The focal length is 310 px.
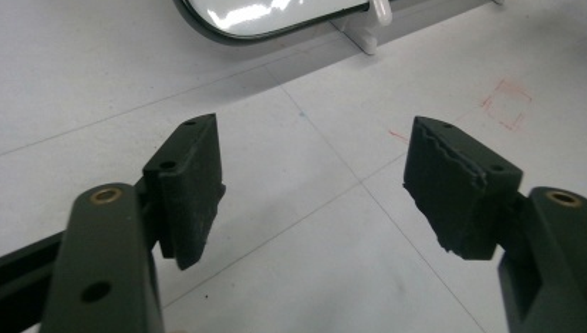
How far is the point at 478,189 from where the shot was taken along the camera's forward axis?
7.4 centimetres

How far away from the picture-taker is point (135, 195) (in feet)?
0.252

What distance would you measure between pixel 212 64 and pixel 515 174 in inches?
6.31

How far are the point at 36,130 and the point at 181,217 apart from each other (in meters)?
0.111

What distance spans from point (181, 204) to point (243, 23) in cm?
10.7

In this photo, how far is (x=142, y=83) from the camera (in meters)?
0.165

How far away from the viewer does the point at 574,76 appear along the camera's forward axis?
0.801 feet

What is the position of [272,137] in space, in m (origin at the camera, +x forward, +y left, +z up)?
(0.162, 0.011, 0.015)

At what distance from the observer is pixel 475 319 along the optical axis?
5.19 inches

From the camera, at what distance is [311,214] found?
0.472ft

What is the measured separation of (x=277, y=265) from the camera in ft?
0.423

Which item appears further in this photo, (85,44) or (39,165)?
(85,44)

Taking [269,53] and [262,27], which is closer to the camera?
[262,27]

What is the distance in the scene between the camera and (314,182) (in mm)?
153

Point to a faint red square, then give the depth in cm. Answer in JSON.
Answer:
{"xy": [508, 104], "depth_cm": 21.2}

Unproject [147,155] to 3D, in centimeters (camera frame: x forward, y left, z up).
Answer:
(14.4, 6.8, 0.5)

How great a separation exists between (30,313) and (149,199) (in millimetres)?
32

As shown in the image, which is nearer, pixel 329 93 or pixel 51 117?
pixel 51 117
